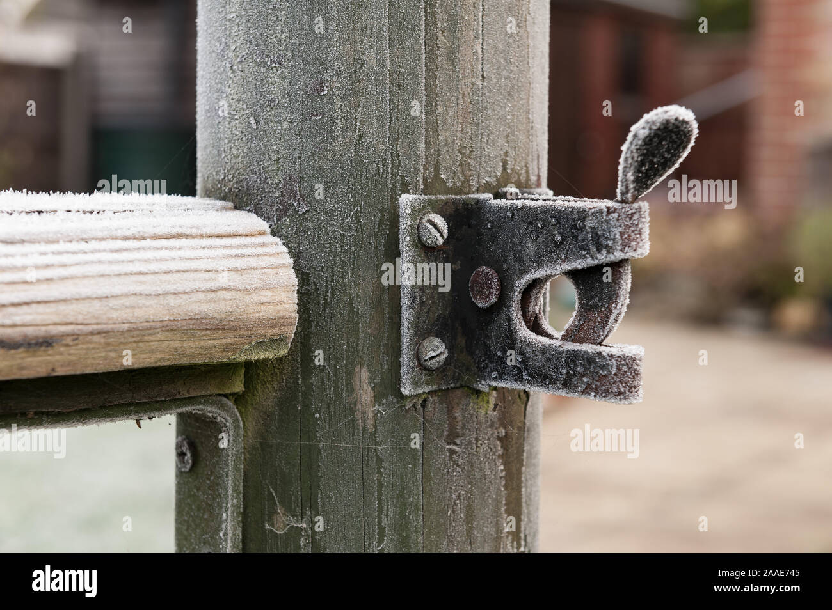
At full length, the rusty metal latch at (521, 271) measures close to 12.5 centimeters.
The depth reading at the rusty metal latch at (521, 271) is 44.4 centimeters.
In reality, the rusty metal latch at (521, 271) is 8.4 centimeters wide.
